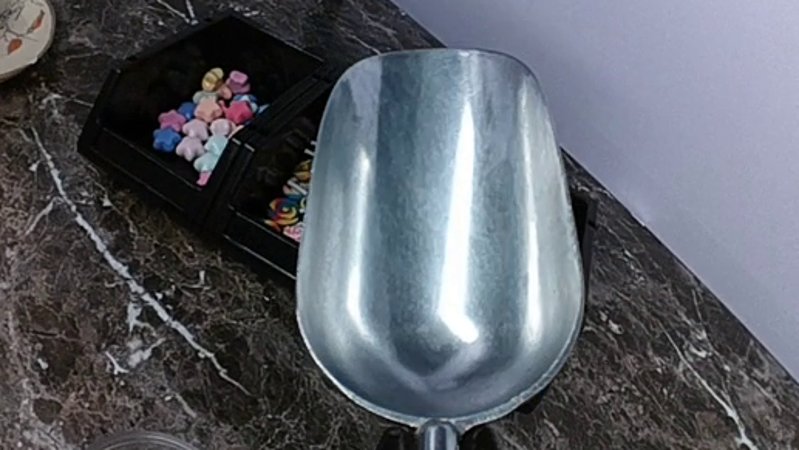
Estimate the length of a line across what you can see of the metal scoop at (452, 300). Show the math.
Physical size ≈ 5.8 cm
Edge pixels: (299, 300), (581, 300)
Apparent size = 581 − 299 = 282 px
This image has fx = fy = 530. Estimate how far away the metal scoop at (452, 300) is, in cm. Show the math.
Distance from the camera = focal length × physical size / apparent size = 530 × 5.8 / 282 = 10.9 cm
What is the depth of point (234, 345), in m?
0.299
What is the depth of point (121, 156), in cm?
32.0
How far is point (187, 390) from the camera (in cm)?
26.6
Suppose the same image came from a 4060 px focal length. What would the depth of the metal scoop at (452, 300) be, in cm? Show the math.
Distance from the camera = focal length × physical size / apparent size = 4060 × 5.8 / 282 = 83.5 cm
